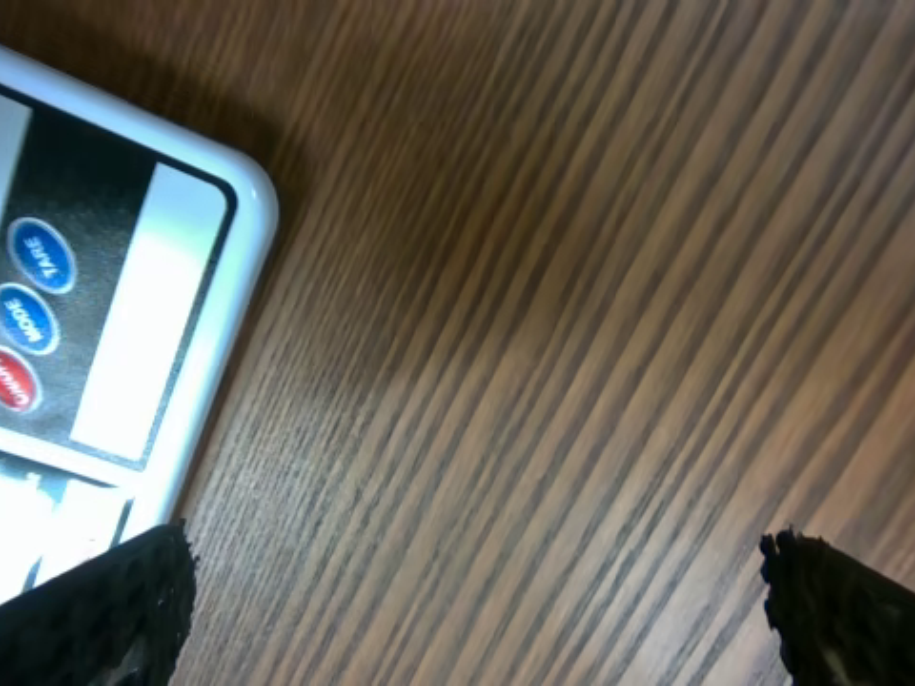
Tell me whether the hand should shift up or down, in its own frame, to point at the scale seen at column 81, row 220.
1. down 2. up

2. up

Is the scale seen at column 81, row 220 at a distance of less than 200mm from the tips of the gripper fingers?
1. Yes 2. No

1. Yes

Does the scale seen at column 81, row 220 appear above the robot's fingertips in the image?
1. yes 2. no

1. yes

